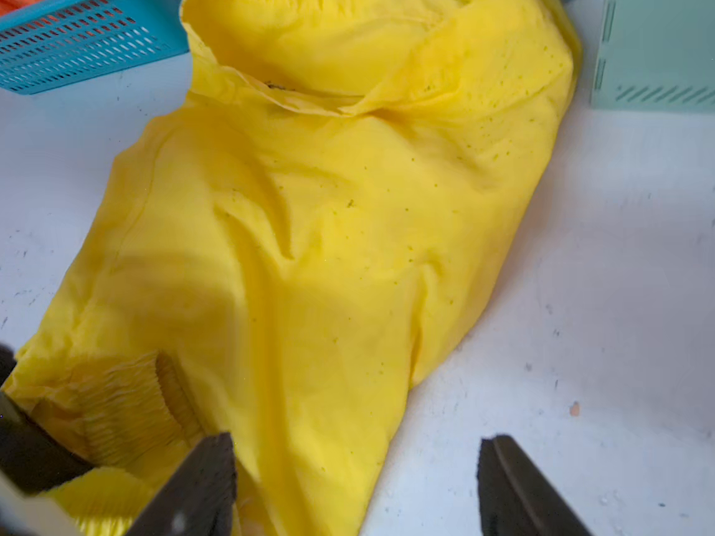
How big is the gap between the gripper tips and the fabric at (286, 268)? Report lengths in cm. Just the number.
19.0
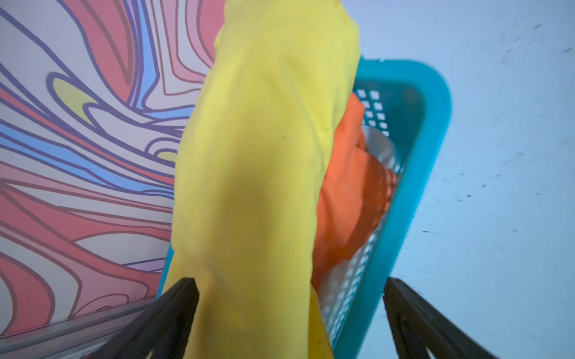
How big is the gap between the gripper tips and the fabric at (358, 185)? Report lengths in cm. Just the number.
9.0
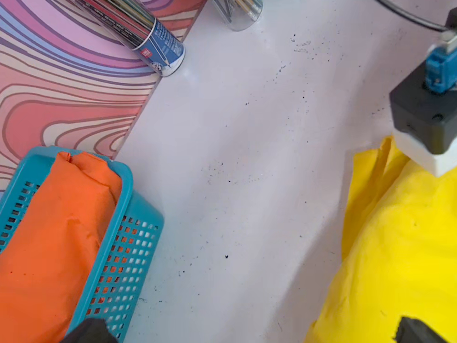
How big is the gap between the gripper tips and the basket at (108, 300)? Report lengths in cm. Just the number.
32.5
